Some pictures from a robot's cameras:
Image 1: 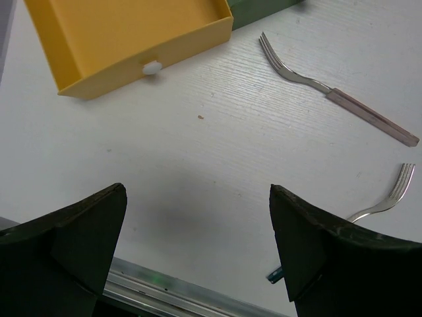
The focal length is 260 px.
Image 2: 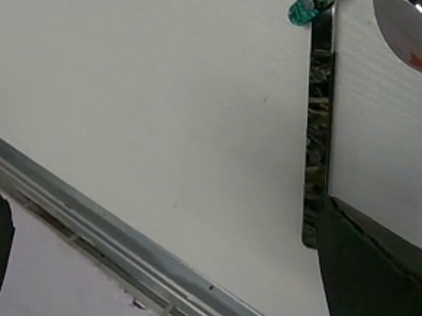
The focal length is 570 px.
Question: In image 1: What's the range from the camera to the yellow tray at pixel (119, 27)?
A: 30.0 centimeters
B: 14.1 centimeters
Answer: A

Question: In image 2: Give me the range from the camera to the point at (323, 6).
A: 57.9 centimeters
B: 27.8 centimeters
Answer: B

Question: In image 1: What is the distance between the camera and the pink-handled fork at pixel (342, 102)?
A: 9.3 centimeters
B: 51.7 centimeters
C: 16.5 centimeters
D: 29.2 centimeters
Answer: D

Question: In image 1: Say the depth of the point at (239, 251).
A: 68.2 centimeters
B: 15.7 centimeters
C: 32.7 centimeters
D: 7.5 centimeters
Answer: C

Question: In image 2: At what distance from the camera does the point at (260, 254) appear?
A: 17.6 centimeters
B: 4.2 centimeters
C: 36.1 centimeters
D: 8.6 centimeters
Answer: C

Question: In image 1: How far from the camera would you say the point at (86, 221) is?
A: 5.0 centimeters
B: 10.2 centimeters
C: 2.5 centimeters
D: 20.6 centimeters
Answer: B

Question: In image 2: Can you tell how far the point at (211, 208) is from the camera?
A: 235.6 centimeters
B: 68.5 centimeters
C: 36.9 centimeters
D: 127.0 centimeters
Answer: C

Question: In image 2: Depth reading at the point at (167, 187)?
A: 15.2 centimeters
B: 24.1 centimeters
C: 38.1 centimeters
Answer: C

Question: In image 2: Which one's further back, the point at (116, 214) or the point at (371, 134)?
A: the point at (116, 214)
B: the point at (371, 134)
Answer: A

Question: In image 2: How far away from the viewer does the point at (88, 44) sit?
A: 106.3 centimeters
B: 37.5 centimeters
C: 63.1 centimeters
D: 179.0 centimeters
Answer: B

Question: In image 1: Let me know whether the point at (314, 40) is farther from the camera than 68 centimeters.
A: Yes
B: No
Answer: B

